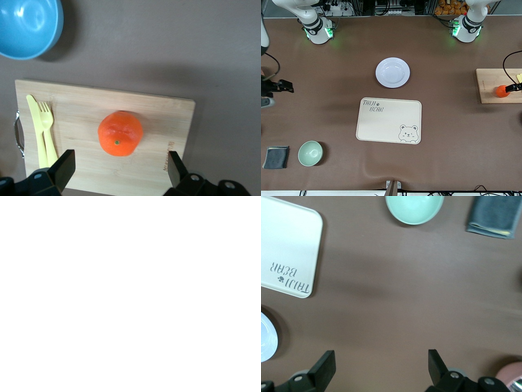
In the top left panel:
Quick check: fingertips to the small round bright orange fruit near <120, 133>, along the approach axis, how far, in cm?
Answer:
Around 8.0 centimetres forward.
